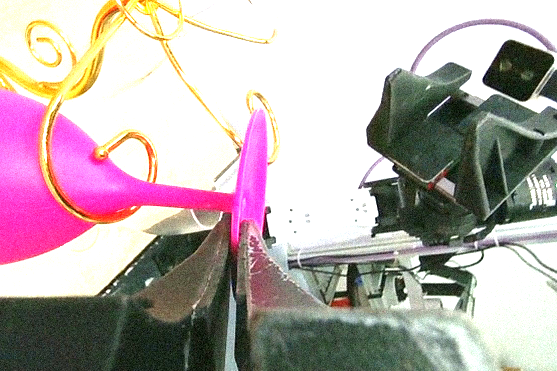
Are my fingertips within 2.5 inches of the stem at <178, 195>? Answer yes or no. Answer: Yes
